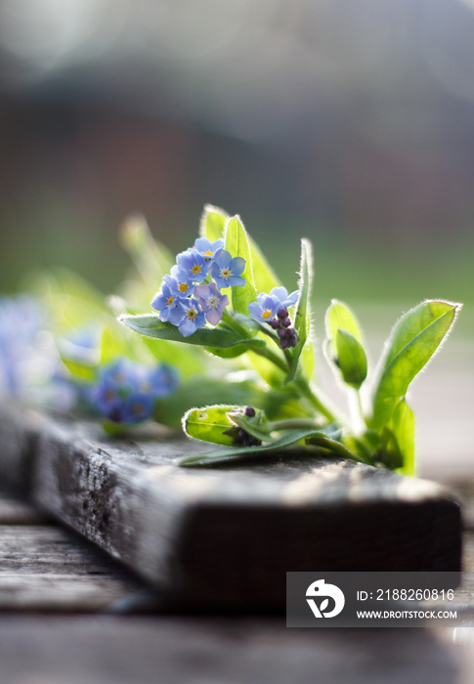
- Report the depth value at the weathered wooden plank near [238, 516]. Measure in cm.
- 24.3 cm.
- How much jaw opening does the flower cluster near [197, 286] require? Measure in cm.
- 2.2 cm.
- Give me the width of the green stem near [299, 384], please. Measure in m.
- 0.003 m.
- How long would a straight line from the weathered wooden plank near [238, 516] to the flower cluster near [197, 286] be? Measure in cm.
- 6.5 cm.
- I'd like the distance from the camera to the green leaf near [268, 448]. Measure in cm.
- 28.5 cm.
